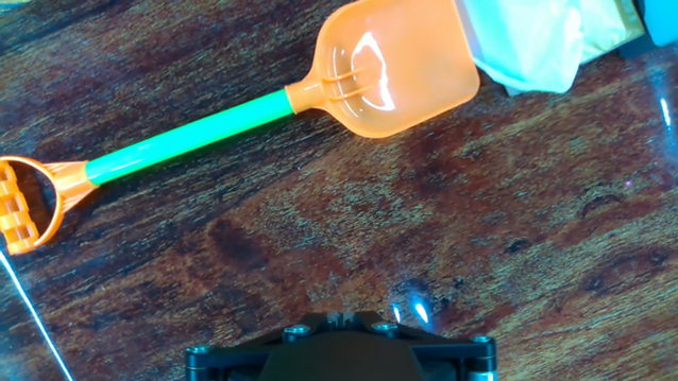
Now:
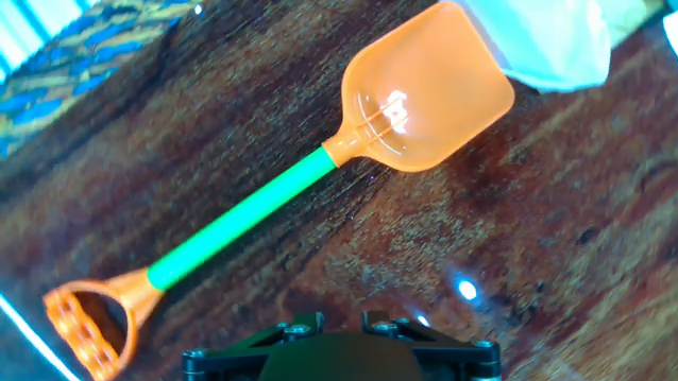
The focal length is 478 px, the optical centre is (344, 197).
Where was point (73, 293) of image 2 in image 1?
[11, 165]
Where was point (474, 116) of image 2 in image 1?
[436, 97]
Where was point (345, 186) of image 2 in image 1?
[301, 136]
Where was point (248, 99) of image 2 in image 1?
[227, 26]
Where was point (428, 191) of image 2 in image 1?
[379, 163]
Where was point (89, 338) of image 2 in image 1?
[16, 211]
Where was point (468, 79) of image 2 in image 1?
[439, 60]
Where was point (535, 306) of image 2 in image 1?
[448, 299]
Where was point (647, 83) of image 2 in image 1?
[616, 112]
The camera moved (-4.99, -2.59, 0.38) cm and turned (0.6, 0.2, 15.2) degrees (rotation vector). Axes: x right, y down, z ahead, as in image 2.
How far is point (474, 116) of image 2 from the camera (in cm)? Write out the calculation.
Match in image 1: (436, 97)
Lens distortion: small
With the camera's turn undone = (436, 97) rotated by (-0.6, -0.2, -15.2) degrees = (405, 82)
Shift in x = 405 − 474 = -69 px
Pixels from centre = 405 − 344 = 61 px
Depth = (focal length × move right − pixels from centre × move ahead) ÷ shift = (478 × (-4.99) − 61 × 0.38) ÷ (-69) = (-2385.22 − 23.18) ÷ (-69) = -2408.4 ÷ (-69) = 34.9 cm
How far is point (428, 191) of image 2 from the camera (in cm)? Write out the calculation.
Match in image 1: (379, 163)
Lens distortion: small
With the camera's turn undone = (379, 163) rotated by (-0.6, -0.2, -15.2) degrees = (368, 160)
Shift in x = 368 − 428 = -60 px
Pixels from centre = 368 − 344 = 24 px
Depth = (focal length × move right − pixels from centre × move ahead) ÷ shift = (478 × (-4.99) − 24 × 0.38) ÷ (-60) = (-2385.22 − 9.12) ÷ (-60) = -2394.34 ÷ (-60) = 39.9 cm
